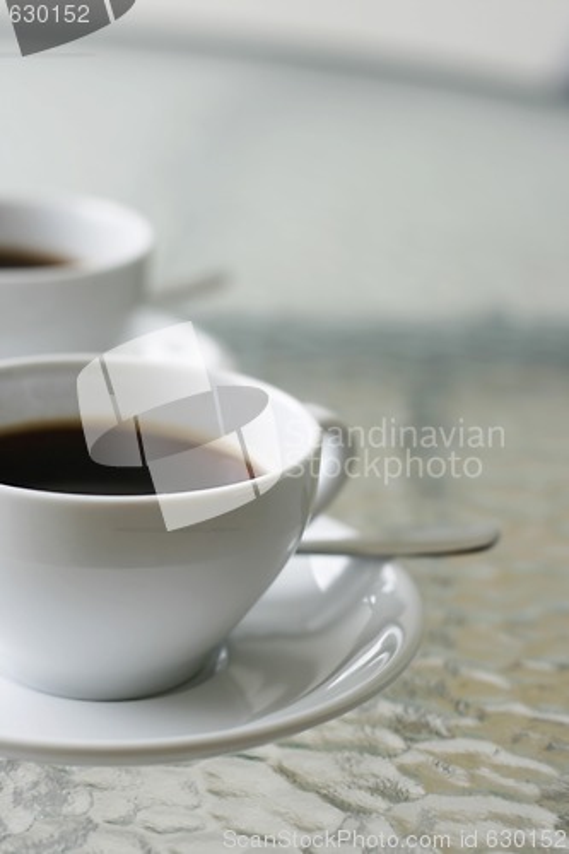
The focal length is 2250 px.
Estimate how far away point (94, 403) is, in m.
0.589
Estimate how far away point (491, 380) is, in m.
0.767
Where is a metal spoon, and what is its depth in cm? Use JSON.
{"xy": [409, 542], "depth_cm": 59.4}
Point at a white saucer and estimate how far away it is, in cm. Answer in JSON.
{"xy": [171, 340], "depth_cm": 73.7}
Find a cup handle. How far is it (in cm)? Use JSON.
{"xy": [330, 456], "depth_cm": 60.5}
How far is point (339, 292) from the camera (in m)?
0.852
